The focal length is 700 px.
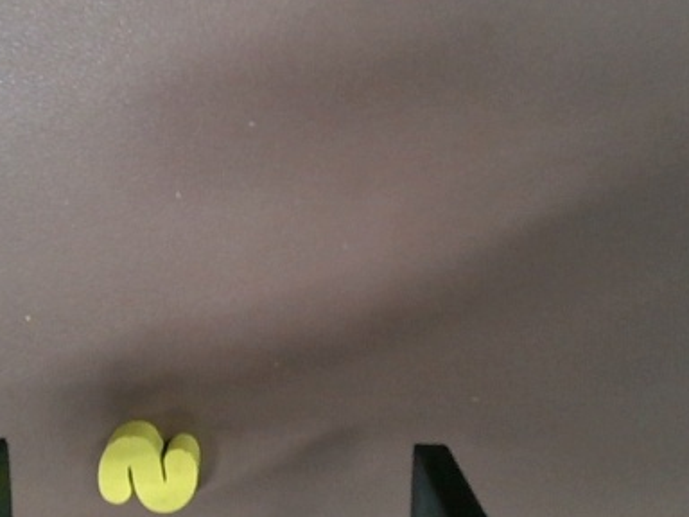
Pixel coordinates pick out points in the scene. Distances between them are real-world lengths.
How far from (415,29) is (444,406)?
0.093 metres

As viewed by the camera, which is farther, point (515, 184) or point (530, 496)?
point (530, 496)

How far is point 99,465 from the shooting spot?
0.171 meters

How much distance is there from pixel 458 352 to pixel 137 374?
0.265ft

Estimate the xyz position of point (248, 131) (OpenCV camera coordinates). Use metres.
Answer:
(-0.022, -0.029, 0.159)

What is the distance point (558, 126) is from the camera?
0.543 feet

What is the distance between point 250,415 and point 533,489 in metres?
0.077

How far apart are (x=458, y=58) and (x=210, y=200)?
66 mm

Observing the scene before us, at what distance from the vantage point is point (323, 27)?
154mm

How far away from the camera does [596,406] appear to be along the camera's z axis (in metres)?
0.187

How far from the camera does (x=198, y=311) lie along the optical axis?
170 mm

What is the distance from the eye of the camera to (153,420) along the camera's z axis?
17.8 cm

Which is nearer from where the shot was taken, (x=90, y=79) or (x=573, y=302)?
(x=90, y=79)

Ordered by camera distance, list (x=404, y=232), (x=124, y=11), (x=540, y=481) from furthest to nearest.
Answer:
(x=540, y=481) > (x=404, y=232) > (x=124, y=11)

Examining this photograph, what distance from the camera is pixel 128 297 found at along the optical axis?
6.60 inches

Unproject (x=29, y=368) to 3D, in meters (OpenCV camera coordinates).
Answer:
(-0.080, 0.028, 0.171)

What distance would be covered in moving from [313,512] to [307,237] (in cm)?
7.5

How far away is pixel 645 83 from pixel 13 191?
150 millimetres

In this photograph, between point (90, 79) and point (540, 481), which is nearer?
point (90, 79)

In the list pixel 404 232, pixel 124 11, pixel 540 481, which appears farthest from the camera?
pixel 540 481

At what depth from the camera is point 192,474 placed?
0.571 feet

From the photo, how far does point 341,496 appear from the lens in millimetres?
188

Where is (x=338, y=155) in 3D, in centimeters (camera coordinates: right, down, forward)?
(-0.2, -2.4, 16.3)
